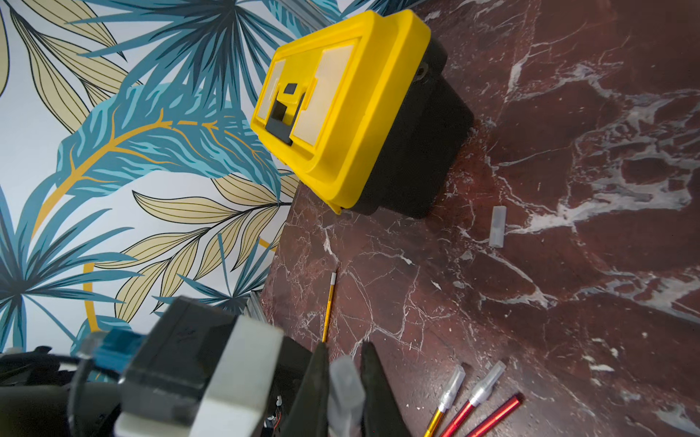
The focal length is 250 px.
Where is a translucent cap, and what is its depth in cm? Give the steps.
Location: (458, 375)
Edge pixels: (441, 411), (462, 367)
Size in the image = √((462 - 441)² + (411 - 367)²) = 49 px
Physical size ≈ 5.1 cm
Depth = focal length · physical size / size in the image = 250 · 5.1 / 49 = 26.0 cm
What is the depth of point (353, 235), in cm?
44.2
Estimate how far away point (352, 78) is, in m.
0.210
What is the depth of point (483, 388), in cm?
22.9
